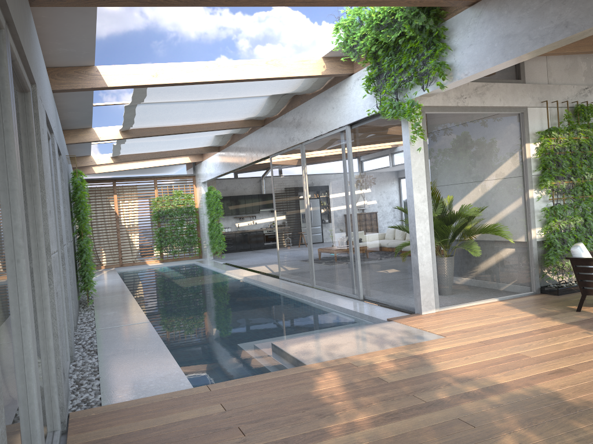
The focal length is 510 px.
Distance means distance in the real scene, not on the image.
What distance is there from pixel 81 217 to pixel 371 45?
567 centimetres

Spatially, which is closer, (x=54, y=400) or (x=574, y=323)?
(x=54, y=400)

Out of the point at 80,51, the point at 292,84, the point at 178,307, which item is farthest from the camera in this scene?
the point at 178,307

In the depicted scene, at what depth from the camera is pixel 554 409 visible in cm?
337

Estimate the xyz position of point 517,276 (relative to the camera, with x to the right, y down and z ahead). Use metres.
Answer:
(3.09, 0.77, 7.18)

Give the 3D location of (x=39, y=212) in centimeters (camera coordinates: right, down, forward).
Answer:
(-178, -7, 356)

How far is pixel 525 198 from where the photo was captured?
7257mm

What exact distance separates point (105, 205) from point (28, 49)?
15.8 m

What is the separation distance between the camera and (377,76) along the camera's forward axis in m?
6.82

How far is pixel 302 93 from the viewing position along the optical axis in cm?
918

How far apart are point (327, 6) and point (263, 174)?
17.0 meters

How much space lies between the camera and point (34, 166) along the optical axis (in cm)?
355

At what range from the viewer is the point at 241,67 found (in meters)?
6.99

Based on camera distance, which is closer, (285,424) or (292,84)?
(285,424)

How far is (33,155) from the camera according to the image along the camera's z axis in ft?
11.6

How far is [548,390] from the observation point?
3701 mm

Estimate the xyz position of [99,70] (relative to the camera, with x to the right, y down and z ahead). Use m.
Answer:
(-2.42, -1.86, 6.31)

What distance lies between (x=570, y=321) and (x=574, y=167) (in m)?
2.72

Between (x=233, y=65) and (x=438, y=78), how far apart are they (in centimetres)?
279

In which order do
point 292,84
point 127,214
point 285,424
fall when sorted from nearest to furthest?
point 285,424 < point 292,84 < point 127,214

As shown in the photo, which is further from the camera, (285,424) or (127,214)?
(127,214)

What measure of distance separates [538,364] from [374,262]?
3568mm

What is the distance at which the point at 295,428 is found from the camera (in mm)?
3390
